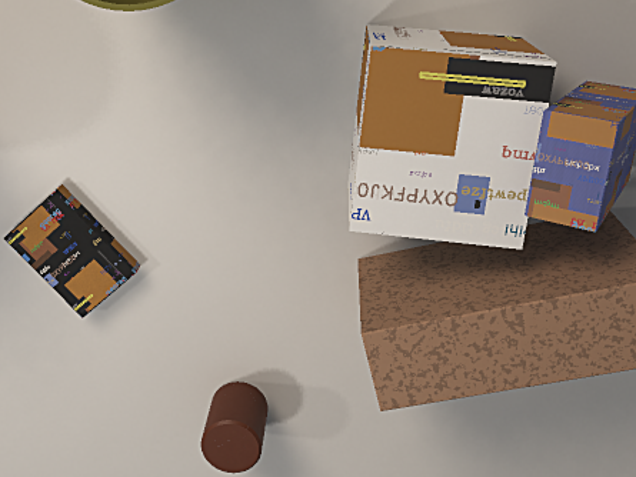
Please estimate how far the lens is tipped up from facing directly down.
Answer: 21°
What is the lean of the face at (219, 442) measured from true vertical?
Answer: 90°
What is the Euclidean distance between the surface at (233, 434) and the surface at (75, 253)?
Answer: 13 cm
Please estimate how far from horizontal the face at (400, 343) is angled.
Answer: 0°
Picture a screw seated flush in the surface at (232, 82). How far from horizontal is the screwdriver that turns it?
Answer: 90°
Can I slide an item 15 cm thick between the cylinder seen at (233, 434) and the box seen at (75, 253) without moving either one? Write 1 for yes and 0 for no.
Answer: 0
